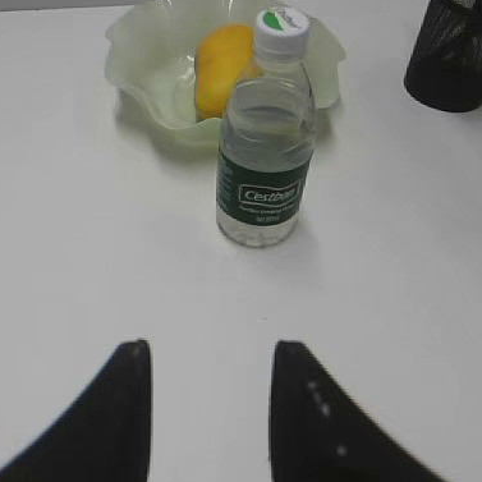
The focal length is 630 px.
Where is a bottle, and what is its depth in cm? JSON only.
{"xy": [267, 125], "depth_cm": 39.0}
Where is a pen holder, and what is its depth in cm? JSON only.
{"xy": [449, 46], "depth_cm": 54.7}
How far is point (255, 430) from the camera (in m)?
0.370
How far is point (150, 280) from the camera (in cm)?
44.1
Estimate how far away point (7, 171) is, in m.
0.511
